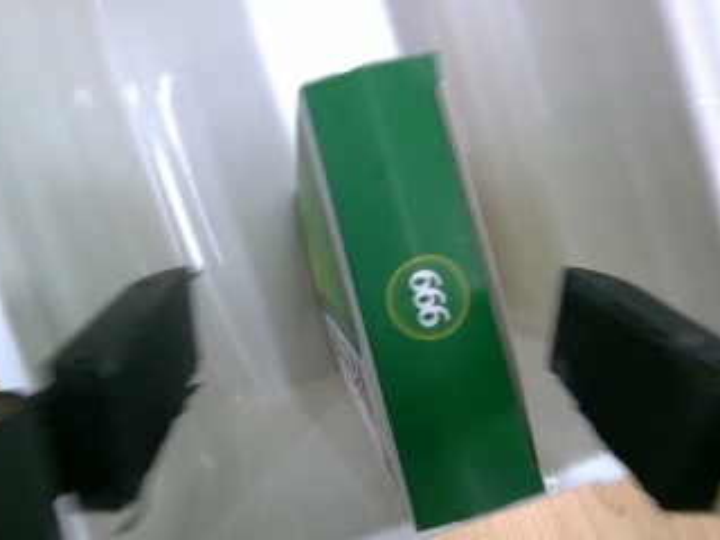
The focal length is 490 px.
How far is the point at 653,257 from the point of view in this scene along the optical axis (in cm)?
14.1

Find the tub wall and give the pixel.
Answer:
(50, 183)

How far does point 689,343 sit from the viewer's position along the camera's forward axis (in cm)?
6.8

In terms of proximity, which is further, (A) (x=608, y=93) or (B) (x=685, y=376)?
(A) (x=608, y=93)

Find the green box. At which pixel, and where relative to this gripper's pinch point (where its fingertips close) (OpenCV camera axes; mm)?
[421,327], offset (9, 3, -17)

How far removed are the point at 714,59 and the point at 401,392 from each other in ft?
0.75

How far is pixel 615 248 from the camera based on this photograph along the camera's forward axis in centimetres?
15.4

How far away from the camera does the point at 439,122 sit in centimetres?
9.5

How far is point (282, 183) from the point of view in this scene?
9.14 inches

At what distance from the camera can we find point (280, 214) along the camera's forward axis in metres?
0.23

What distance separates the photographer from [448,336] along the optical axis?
0.315ft

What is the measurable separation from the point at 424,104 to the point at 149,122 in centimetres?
17.6

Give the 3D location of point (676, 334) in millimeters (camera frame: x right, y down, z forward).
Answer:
(44, 9, 70)

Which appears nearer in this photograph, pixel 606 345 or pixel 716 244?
pixel 606 345

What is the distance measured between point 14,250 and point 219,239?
0.11 m

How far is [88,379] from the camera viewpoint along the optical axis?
0.06 meters

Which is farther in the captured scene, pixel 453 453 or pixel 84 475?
pixel 453 453

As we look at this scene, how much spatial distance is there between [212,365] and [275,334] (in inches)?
1.35

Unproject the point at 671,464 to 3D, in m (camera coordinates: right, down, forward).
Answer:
(0.043, 0.027, 0.069)
